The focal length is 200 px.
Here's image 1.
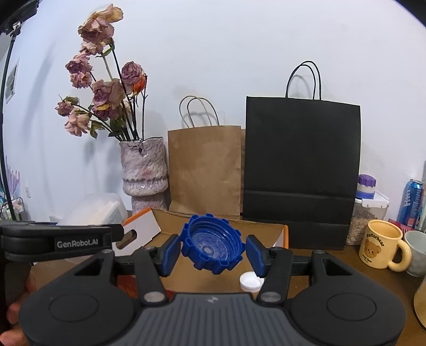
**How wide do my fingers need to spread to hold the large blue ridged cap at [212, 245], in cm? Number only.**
4.7

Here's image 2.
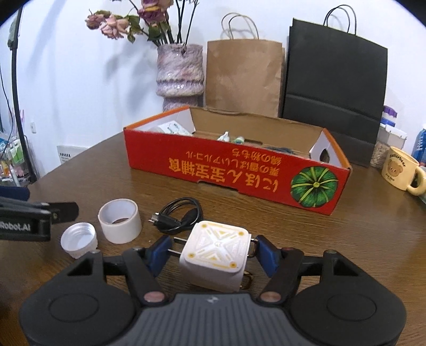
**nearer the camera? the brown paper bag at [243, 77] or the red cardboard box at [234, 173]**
red cardboard box

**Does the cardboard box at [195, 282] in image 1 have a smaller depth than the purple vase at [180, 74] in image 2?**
Yep.

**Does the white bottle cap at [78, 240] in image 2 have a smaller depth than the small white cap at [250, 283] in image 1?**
Yep.

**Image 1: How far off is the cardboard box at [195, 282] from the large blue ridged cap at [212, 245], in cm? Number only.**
22.3

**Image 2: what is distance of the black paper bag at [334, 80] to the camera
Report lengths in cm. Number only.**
33.9

